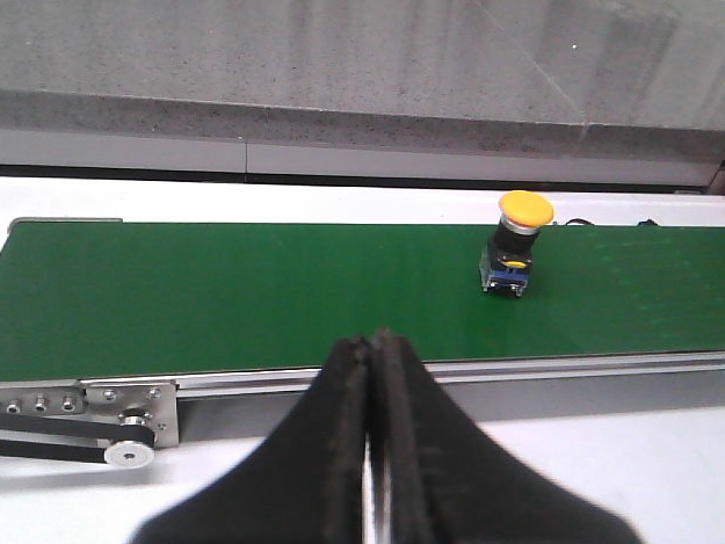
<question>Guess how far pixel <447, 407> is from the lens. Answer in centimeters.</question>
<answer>8.9 centimeters.</answer>
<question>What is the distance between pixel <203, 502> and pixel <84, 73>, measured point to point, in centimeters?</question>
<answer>About 60.6 centimeters apart.</answer>
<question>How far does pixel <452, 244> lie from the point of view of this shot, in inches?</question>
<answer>That's 18.7 inches.</answer>
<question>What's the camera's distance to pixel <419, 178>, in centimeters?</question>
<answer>66.1 centimeters from the camera.</answer>
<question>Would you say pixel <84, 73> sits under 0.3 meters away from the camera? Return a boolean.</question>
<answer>False</answer>
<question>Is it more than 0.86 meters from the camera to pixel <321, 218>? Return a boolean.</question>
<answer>False</answer>
